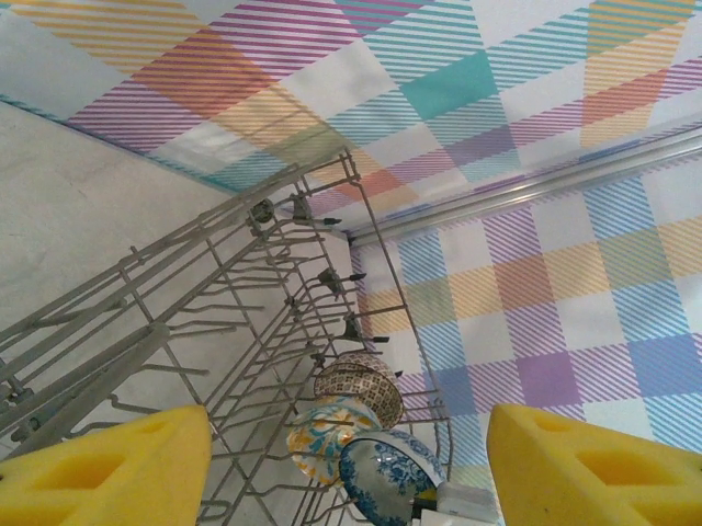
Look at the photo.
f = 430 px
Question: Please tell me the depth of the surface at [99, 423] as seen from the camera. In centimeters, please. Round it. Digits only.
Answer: 34

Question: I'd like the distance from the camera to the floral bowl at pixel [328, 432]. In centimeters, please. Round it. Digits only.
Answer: 45

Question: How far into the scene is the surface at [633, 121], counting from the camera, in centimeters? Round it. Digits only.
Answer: 61

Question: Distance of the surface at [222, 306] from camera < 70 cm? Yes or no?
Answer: yes

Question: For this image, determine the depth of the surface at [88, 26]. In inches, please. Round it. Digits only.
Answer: 12

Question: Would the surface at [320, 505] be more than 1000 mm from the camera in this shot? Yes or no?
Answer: no

